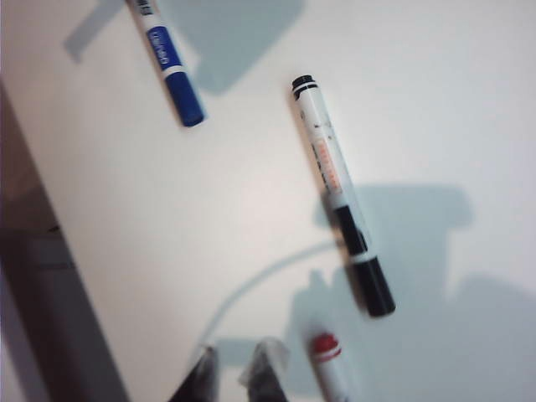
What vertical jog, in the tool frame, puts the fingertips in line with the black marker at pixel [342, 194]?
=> 3.5 centimetres down.
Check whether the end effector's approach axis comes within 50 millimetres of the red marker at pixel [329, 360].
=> No.
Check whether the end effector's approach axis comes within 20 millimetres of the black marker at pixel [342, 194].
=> No.
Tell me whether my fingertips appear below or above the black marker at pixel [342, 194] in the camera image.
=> Below.
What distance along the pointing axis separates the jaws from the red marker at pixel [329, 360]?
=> 7.8 centimetres.
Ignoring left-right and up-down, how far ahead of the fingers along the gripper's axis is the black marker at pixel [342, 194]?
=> 13.5 centimetres.
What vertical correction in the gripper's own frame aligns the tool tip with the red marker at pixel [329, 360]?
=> 11.2 centimetres down.
